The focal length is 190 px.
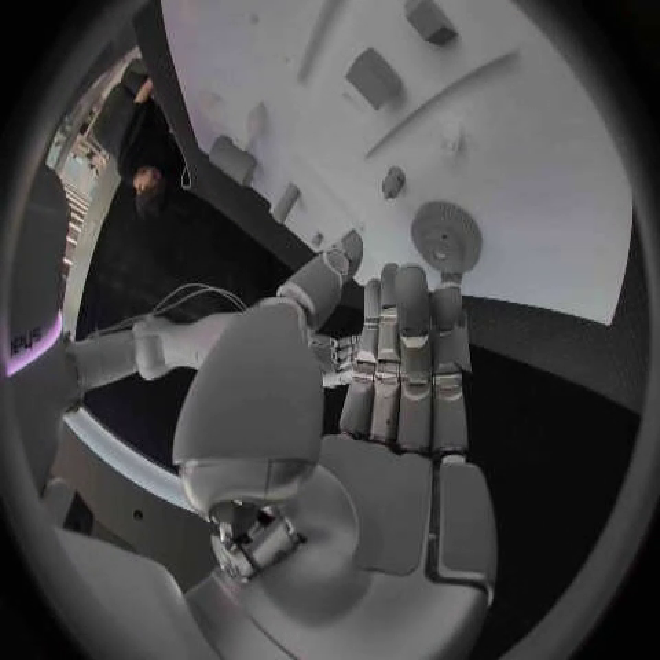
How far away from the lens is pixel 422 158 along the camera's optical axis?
94mm

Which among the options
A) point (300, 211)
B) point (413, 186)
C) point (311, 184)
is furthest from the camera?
point (300, 211)

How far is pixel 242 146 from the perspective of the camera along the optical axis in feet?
0.504

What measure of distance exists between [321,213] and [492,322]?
239 mm

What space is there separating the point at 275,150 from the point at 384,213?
125 millimetres

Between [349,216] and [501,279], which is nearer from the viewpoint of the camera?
[501,279]

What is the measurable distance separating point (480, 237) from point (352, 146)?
10.9 centimetres

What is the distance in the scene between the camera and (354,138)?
10.5 centimetres

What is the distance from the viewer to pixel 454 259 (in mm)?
123

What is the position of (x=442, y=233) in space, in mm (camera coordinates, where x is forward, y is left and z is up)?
(118, -80, 58)

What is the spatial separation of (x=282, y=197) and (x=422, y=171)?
14.0cm

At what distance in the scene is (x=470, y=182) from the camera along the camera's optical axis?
84mm

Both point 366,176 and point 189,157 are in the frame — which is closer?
point 366,176

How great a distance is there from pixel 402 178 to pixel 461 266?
0.239ft

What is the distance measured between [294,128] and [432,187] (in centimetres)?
11.7

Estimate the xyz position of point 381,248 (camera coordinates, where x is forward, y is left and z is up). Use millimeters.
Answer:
(212, -57, 79)

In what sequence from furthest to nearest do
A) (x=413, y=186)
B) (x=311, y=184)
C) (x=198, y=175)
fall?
(x=198, y=175), (x=311, y=184), (x=413, y=186)

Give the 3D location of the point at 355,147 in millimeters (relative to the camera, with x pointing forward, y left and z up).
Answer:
(113, -16, 108)

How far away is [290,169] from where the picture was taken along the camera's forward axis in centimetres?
17.5

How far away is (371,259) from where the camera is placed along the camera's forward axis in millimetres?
248

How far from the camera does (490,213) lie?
0.091 metres

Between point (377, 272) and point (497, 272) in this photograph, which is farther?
point (377, 272)

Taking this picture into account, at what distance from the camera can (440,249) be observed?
0.127 m
